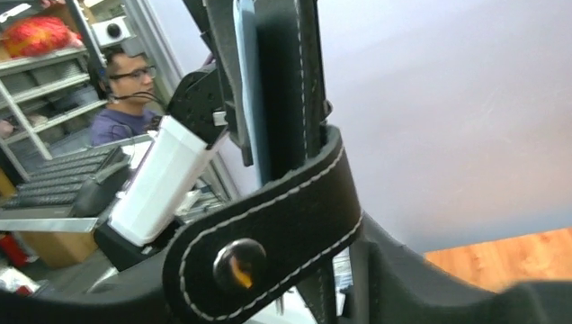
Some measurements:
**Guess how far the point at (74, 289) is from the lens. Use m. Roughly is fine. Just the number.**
3.15

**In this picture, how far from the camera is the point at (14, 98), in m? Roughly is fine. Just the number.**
3.82

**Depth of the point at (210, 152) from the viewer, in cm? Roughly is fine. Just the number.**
39

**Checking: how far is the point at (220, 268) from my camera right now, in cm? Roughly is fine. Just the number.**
8

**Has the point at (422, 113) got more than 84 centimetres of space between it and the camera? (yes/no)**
no

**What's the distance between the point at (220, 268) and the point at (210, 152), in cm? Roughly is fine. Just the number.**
32

